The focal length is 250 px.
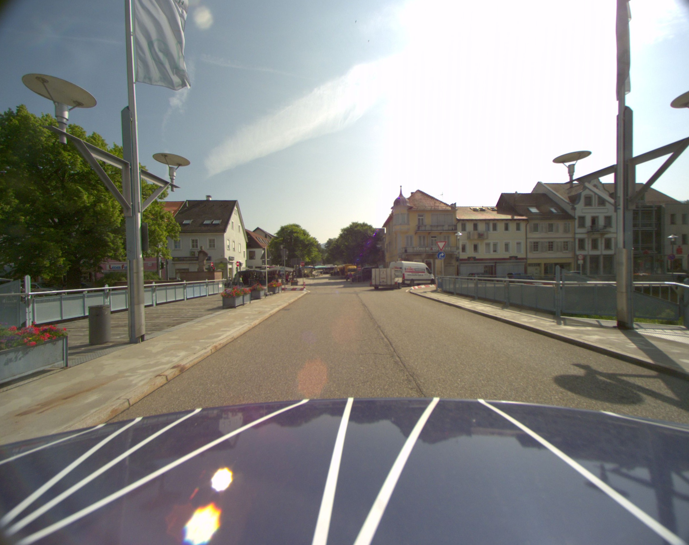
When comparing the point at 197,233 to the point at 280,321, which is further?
the point at 197,233

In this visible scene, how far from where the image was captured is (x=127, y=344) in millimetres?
5980

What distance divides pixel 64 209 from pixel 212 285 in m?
10.2

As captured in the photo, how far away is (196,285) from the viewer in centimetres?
1803

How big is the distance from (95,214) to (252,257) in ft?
118

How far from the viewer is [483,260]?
3715 centimetres

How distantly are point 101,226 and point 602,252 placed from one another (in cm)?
5983

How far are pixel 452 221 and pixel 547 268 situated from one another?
17598mm

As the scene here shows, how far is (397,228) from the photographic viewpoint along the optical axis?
36.5 m

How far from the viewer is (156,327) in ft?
25.4

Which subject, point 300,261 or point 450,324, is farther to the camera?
point 300,261

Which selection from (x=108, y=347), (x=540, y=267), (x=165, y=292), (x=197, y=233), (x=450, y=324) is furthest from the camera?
(x=540, y=267)

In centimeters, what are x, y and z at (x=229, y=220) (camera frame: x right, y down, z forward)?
(-1646, -748, 3686)

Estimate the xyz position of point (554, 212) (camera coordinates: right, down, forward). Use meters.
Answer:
(32.99, -9.43, 38.76)

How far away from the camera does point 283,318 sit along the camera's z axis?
9270mm

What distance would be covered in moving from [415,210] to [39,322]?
35.8m

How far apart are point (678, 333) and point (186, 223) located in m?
43.3

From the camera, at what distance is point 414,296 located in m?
15.6

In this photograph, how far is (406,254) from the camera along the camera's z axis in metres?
35.6

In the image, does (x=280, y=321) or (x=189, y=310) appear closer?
(x=280, y=321)

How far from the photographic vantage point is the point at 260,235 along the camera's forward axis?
59.7 meters

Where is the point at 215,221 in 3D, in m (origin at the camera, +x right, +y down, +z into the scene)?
(-18.29, -7.26, 36.61)

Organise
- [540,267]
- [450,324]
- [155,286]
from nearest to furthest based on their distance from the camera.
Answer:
[450,324] < [155,286] < [540,267]
